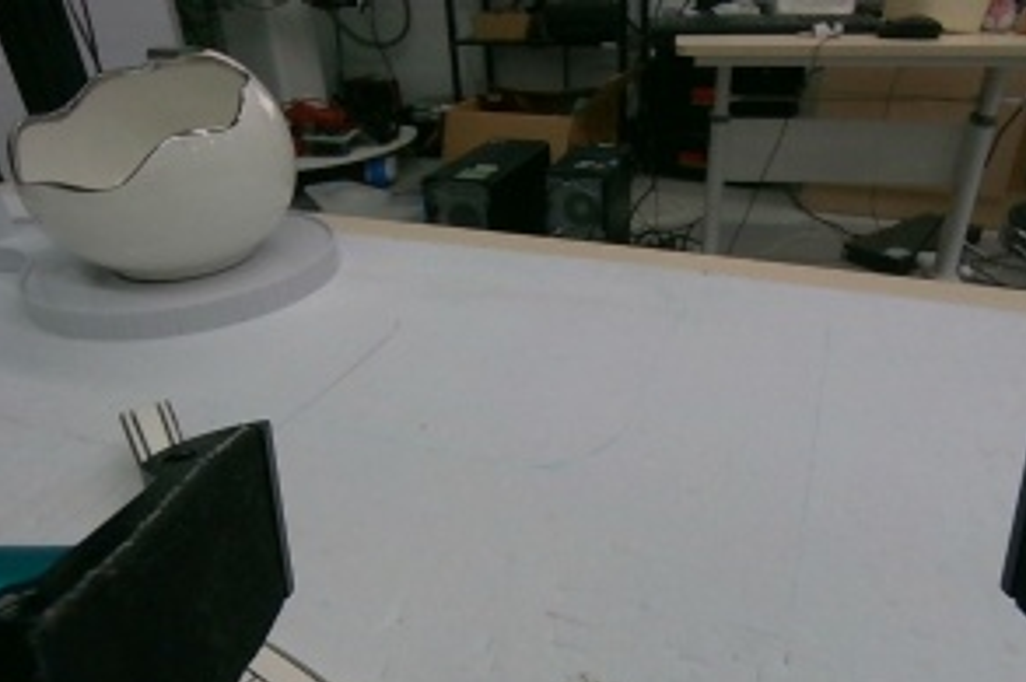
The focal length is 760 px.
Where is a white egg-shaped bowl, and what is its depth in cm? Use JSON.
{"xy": [152, 166], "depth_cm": 34.7}
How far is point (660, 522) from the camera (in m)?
0.248
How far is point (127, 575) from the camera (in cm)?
6.4
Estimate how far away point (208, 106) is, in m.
0.421
